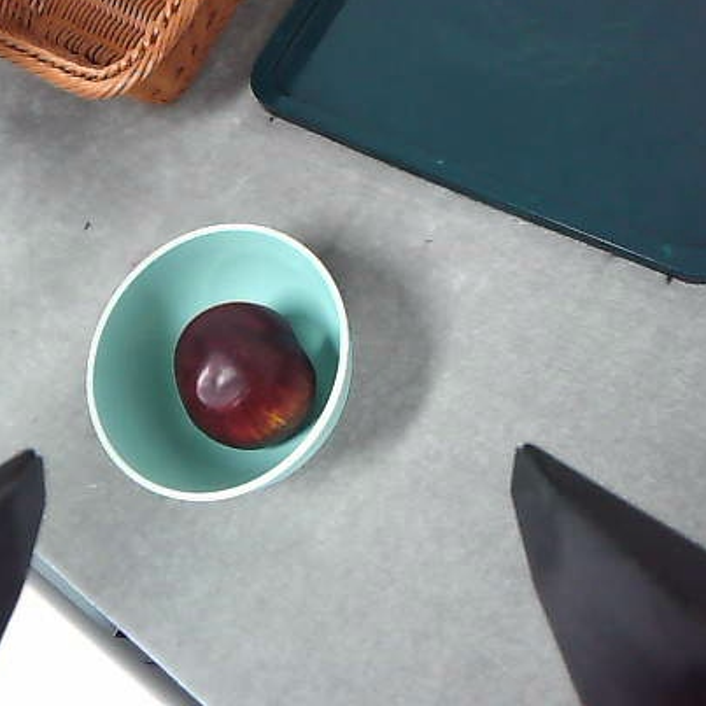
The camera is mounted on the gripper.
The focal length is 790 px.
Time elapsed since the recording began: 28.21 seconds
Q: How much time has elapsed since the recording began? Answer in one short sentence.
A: 28.21 seconds have elapsed since the recording began.
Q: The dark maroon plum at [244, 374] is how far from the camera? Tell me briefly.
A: That's 12.8 inches.
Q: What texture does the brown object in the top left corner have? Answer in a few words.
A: Woven, like wicker
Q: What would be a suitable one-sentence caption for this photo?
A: A dark red fruit sits inside a teal bowl on a grey surface.
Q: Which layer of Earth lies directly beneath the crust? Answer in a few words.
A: The mantle
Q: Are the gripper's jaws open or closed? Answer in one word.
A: Open
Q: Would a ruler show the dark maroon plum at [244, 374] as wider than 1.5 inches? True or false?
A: true
